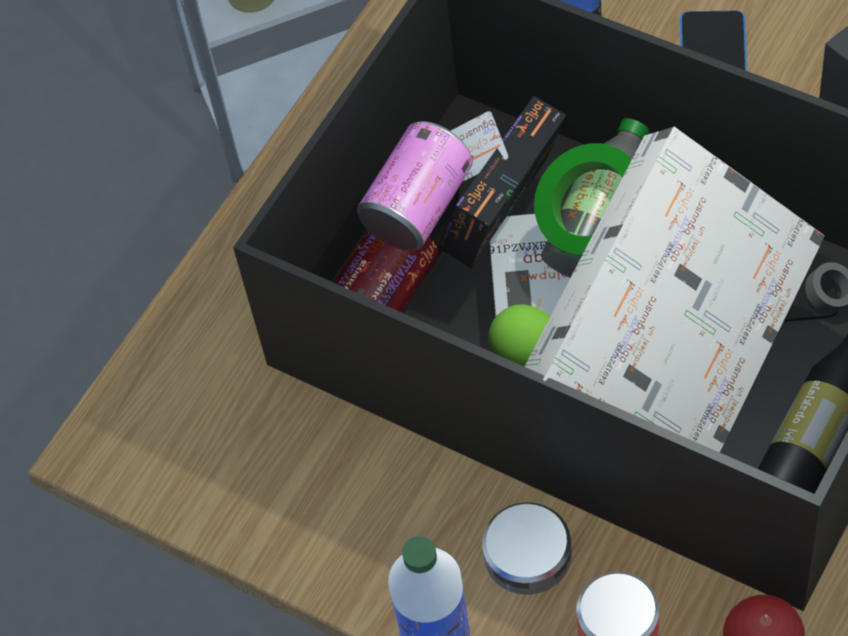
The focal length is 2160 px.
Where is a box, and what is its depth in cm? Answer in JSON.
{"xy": [678, 292], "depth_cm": 200.0}
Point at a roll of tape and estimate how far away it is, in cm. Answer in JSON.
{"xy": [817, 292], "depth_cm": 217.3}
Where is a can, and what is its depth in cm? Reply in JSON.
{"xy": [415, 186], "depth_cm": 208.7}
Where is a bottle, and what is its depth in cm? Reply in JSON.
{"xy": [427, 591], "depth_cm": 190.9}
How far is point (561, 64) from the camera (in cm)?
224.1
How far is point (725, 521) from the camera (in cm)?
196.8
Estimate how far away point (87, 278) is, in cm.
327.7
